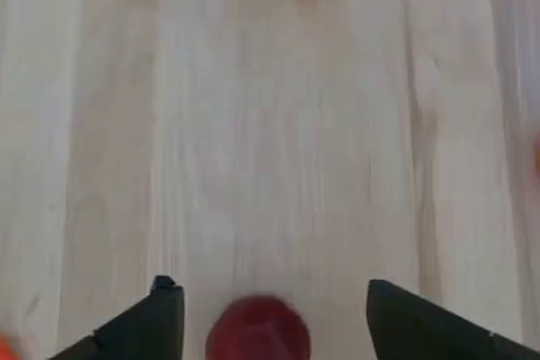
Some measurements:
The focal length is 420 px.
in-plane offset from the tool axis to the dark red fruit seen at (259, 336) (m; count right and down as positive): 0.000, 0.049
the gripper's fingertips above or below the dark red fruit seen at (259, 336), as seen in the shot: above
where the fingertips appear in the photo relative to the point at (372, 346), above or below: above
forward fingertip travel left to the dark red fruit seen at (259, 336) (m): 0.051
